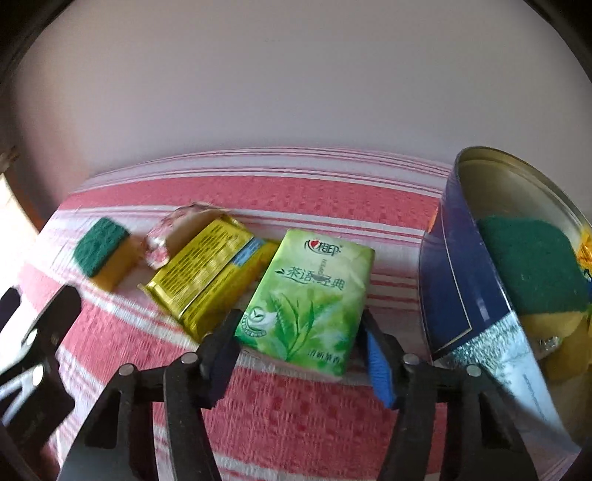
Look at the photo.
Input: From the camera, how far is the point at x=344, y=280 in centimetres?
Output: 11.2 cm, roughly.
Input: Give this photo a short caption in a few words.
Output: Gripper reaching over small items on striped cloth
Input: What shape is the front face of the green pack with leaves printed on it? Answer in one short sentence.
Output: Its front face is roughly rectangular.
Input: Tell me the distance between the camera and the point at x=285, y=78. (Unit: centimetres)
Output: Somewhere near 21.5 cm.
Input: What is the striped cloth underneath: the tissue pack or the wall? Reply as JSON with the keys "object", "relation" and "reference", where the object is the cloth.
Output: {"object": "striped cloth", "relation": "under", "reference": "tissue pack"}
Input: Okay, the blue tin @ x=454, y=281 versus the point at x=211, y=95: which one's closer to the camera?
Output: The closer one is the blue tin @ x=454, y=281.
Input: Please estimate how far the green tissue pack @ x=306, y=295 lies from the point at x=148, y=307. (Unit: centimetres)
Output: approx 13.2 cm
